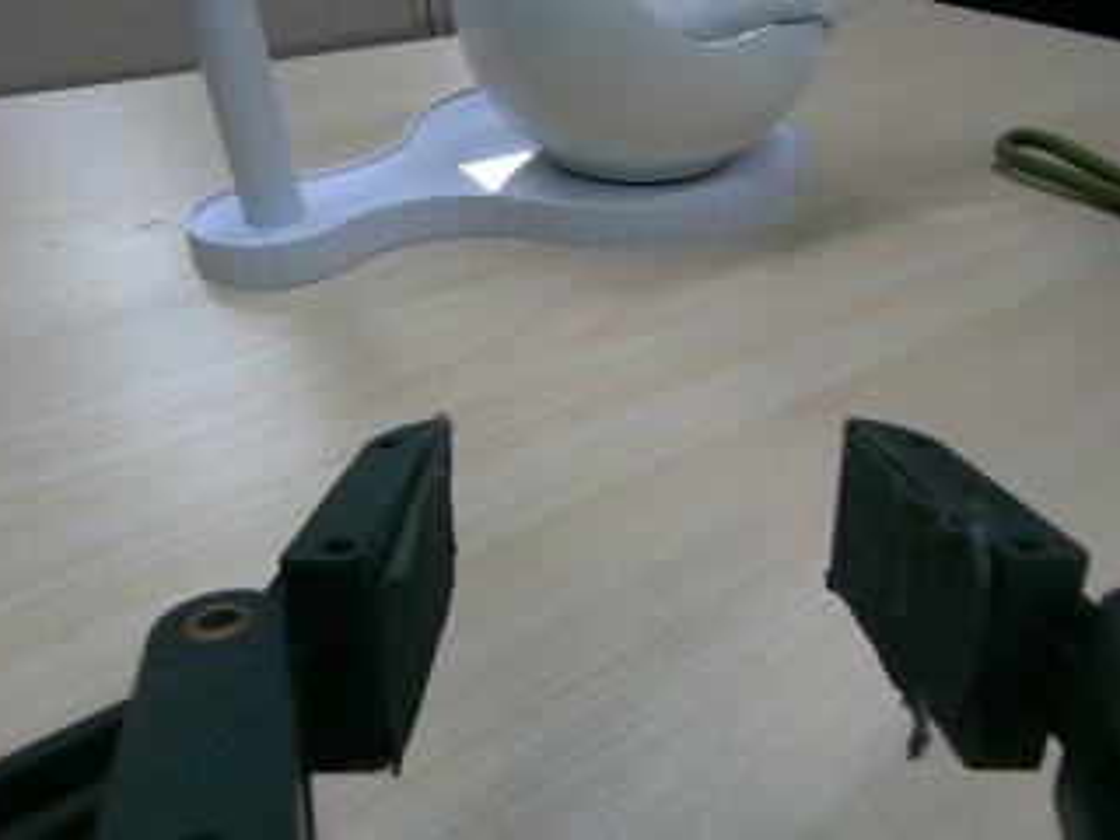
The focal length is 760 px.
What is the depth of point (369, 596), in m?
0.068
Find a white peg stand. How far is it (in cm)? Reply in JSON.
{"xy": [463, 183], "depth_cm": 27.8}
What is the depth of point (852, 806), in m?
0.123
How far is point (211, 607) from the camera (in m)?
0.068
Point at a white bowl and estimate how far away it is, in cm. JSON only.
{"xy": [638, 99], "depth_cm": 23.8}
